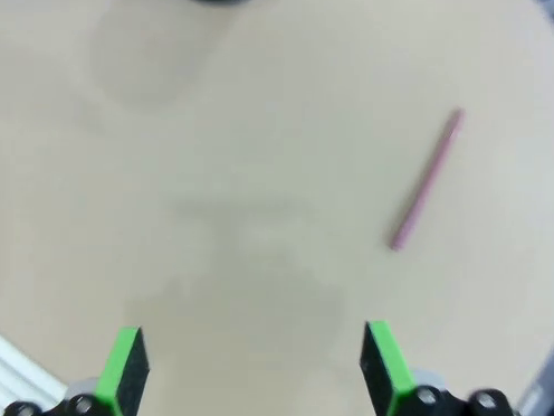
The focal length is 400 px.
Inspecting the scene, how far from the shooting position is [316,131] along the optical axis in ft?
0.979

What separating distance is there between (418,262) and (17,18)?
1.226 feet

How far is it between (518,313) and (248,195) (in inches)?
12.58

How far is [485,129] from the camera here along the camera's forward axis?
34.5cm

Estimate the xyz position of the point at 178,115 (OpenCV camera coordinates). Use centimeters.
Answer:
(-6.8, -6.4, 27.0)

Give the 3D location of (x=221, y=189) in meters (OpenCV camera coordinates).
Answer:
(-0.039, -0.013, 0.282)

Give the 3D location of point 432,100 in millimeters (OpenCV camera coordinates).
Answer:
(136, -93, 326)

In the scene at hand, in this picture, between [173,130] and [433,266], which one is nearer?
[173,130]

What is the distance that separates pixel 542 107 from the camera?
1.215 ft

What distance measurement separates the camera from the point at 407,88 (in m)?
0.319

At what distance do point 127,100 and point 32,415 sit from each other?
0.224m

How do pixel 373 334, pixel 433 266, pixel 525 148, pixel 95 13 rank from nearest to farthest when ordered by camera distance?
pixel 373 334, pixel 95 13, pixel 433 266, pixel 525 148

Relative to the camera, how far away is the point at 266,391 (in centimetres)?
30.1

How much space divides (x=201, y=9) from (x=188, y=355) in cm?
25.5

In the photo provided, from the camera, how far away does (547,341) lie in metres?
0.396

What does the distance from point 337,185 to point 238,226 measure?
0.268 feet

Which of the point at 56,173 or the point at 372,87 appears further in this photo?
the point at 372,87

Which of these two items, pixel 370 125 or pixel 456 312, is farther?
pixel 456 312

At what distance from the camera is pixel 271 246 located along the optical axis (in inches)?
11.59

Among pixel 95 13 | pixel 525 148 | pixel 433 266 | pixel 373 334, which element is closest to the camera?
pixel 373 334

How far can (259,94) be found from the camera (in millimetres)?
285

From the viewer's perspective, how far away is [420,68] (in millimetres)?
322

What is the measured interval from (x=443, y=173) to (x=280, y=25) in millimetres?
184
